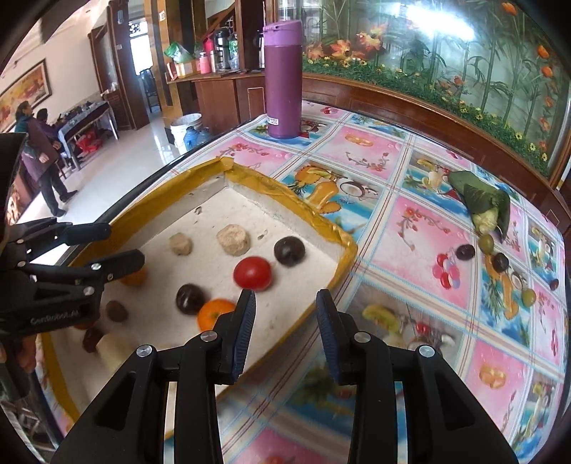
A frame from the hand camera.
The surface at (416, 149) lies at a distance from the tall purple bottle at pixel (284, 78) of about 0.267 meters.
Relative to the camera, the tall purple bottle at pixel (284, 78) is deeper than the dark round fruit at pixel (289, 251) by 0.101 meters.
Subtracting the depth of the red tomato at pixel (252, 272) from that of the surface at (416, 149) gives 0.162 meters.
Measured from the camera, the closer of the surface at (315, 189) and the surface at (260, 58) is the surface at (315, 189).
